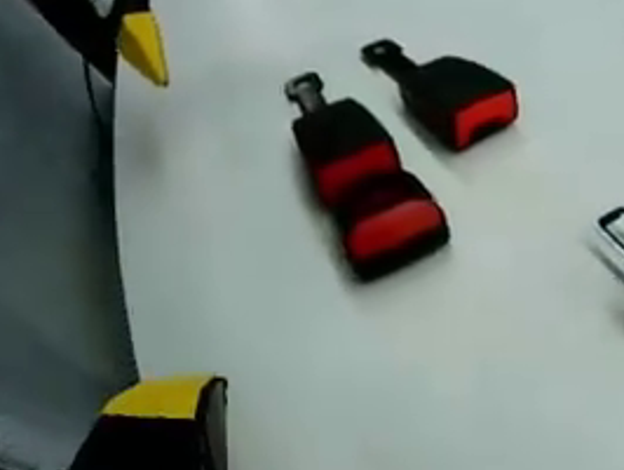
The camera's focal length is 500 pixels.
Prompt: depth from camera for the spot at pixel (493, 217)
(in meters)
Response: 0.25 meters.

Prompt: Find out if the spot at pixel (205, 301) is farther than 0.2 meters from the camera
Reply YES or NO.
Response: YES.

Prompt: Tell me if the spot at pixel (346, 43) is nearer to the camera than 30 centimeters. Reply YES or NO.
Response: NO.

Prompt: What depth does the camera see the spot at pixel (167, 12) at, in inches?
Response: 25 inches.

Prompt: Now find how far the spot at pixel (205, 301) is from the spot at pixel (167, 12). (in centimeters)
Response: 50 centimeters.

